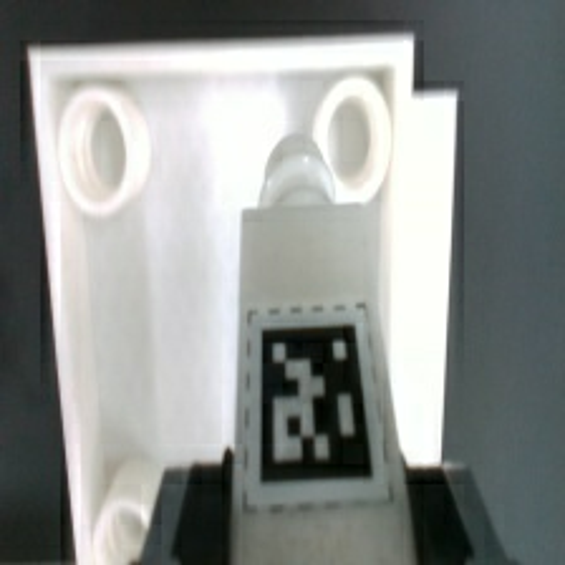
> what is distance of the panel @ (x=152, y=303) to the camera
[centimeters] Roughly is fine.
21
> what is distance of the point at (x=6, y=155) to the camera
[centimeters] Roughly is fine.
20
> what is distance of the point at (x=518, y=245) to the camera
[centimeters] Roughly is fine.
22
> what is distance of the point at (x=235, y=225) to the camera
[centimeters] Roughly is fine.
21
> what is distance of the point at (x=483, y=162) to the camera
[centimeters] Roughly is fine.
21
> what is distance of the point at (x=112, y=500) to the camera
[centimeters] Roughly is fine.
21
